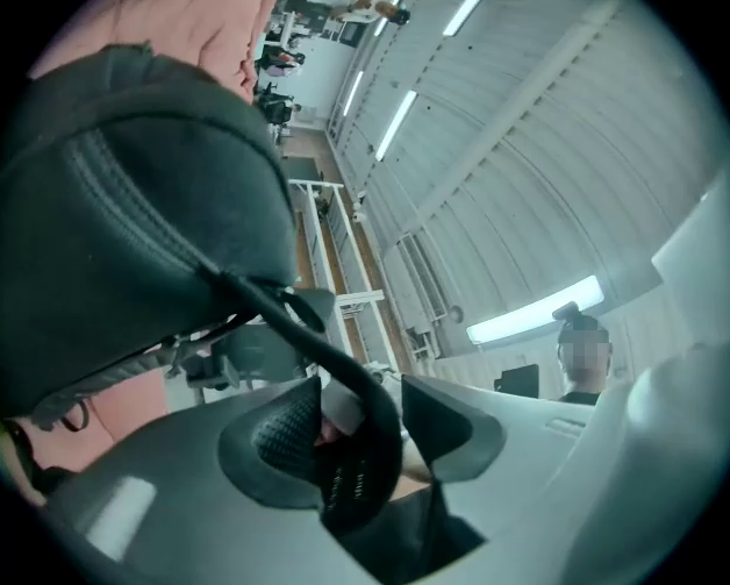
In terms of distance from the camera, does the spot at pixel (385, 242) exceed the spot at pixel (451, 259)? Write 1 for yes and 0 for no.
Answer:
1
between the spot at pixel (421, 165) and the spot at pixel (394, 187) which is further from camera
Answer:
spot at pixel (394, 187)
Report the depth difference of the spot at pixel (389, 283) with respect to the spot at pixel (510, 186). (Unit: centimetres) Just the number.
Answer:
153
From this vantage point, how far off is the spot at pixel (365, 315) (centimetres)? Just the number.
Answer:
214
Please determine how far apart the spot at pixel (510, 186) and the spot at pixel (451, 259) are. (Unit: centimetres) Just the number.
Answer:
112
